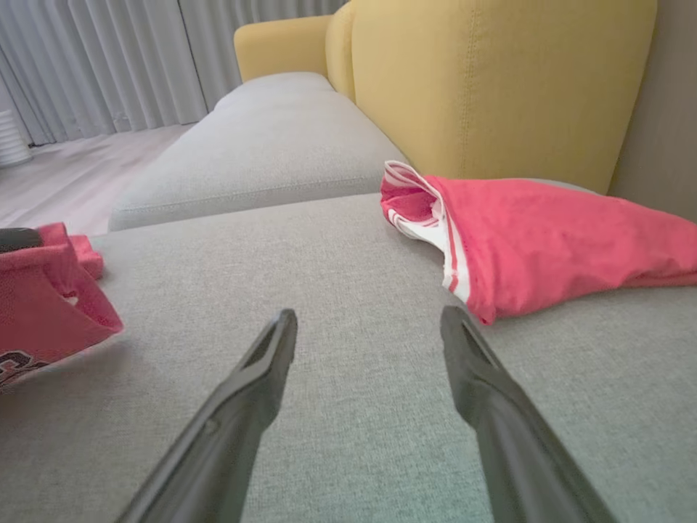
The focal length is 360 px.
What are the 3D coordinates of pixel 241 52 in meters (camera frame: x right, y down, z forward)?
(-0.734, -1.429, 2.574)

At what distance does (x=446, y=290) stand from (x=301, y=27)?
277.7 centimetres

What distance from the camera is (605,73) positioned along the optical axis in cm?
51.4

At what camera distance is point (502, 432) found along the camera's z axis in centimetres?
6.5

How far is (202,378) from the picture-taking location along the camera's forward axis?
19.6 cm

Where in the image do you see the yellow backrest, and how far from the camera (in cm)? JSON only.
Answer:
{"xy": [480, 73], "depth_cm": 50.8}

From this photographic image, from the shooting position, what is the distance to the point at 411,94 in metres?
0.720

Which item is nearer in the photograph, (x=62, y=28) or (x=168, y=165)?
(x=168, y=165)

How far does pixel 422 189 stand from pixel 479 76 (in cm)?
30.0

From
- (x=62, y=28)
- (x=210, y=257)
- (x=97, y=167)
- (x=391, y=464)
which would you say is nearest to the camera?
(x=391, y=464)

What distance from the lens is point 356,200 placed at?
1.369 feet

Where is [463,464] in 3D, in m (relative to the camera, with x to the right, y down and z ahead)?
(0.051, 0.090, 0.149)

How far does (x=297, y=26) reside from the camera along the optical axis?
8.233ft

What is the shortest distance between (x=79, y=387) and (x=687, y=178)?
29.08 inches

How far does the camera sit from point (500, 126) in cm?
53.9

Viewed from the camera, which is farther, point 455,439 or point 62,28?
point 62,28

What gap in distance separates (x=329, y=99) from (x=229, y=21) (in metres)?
2.733

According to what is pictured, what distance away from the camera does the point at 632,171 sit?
0.582 m
